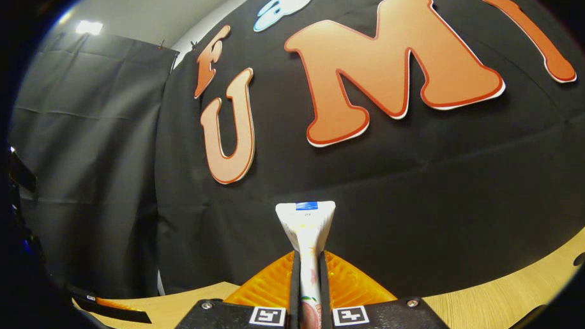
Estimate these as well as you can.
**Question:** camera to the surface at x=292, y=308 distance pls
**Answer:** 7.0 centimetres

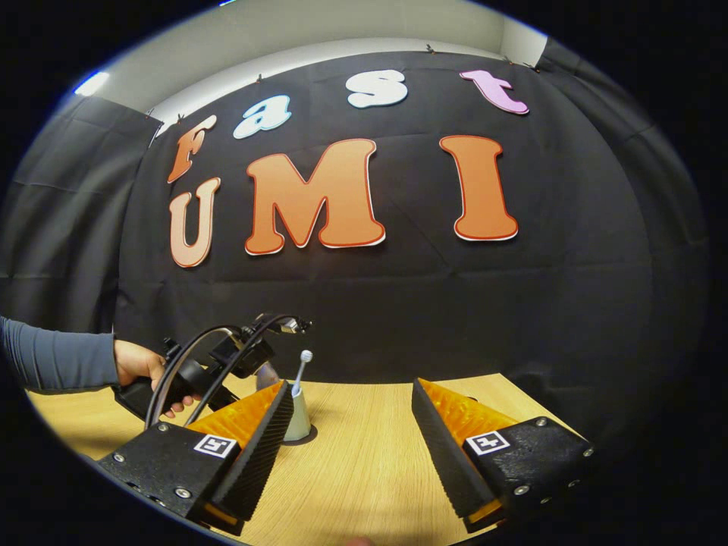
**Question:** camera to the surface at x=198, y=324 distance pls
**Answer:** 62.6 centimetres

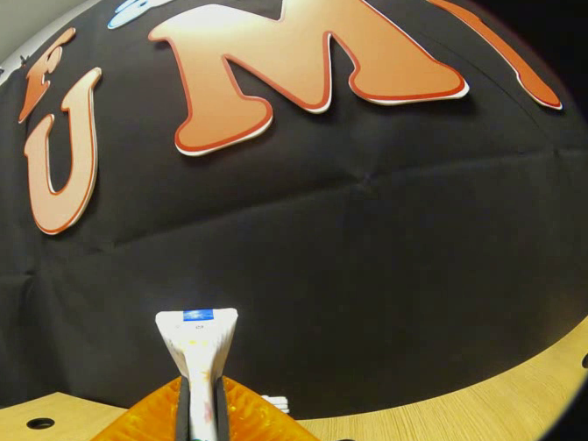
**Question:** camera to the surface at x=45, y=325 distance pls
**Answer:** 34.5 centimetres

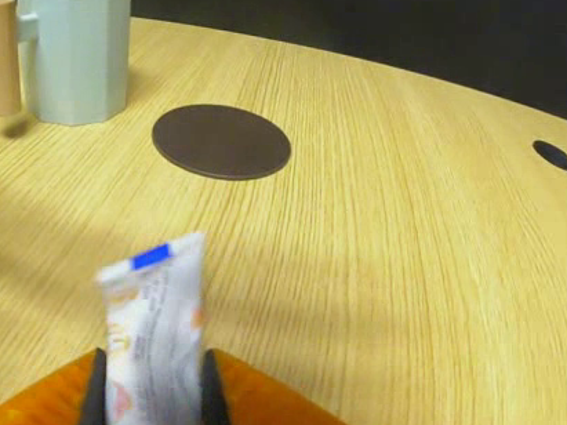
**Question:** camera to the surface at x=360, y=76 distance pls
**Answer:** 42.4 centimetres

